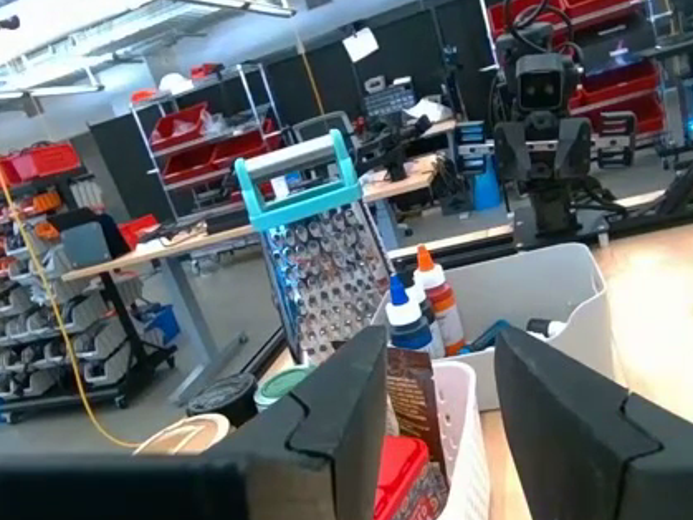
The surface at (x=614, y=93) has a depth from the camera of 393 cm.
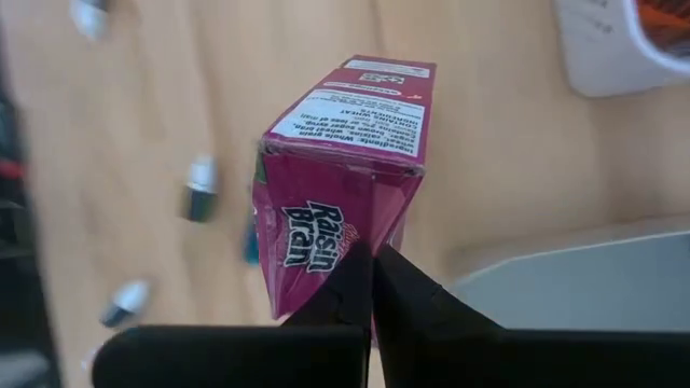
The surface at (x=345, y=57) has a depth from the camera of 24 cm.
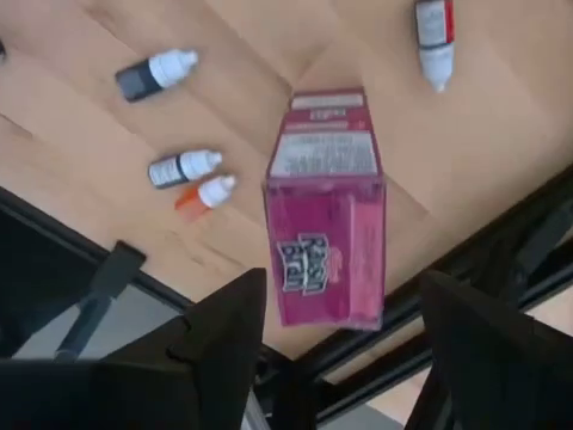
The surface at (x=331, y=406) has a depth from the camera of 37 cm.
